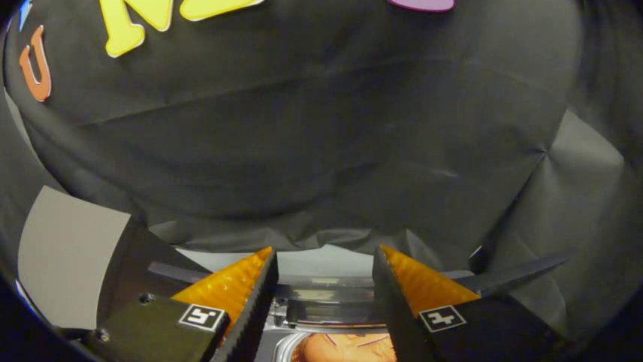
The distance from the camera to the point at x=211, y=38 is 31 cm.
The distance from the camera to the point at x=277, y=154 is 59 cm.
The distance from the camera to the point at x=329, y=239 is 103 cm.
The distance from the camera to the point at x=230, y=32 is 31 cm.
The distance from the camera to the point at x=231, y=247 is 101 cm.
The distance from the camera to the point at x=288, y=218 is 92 cm.
